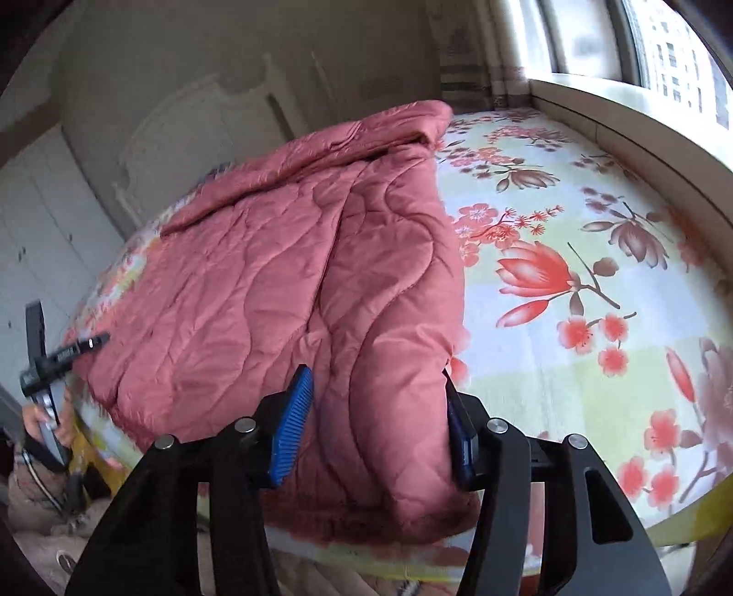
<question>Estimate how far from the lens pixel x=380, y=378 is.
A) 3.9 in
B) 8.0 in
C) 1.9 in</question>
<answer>A</answer>
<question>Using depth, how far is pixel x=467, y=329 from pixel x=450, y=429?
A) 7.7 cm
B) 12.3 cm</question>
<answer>A</answer>
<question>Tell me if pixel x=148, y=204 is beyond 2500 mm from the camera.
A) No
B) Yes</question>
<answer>A</answer>
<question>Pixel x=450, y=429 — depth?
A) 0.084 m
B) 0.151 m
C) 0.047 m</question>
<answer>A</answer>
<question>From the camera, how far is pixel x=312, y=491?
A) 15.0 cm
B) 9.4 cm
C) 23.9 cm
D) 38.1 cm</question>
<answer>B</answer>
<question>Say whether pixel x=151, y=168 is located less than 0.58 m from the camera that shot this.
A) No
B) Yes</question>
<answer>A</answer>
